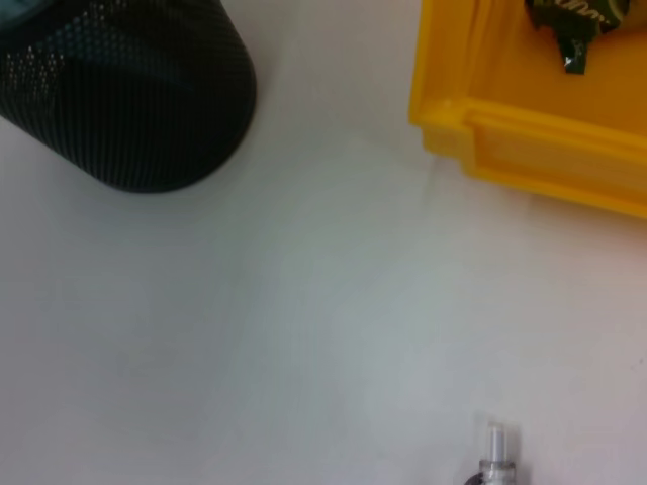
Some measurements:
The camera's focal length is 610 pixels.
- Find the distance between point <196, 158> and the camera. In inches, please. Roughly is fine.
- 9 inches.
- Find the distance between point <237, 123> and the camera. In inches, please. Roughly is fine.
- 9 inches.
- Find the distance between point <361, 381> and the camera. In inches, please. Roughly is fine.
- 8 inches.
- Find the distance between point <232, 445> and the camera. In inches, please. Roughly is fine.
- 8 inches.
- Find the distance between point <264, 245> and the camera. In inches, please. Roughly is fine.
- 9 inches.
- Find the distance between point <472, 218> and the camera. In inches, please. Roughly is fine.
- 9 inches.
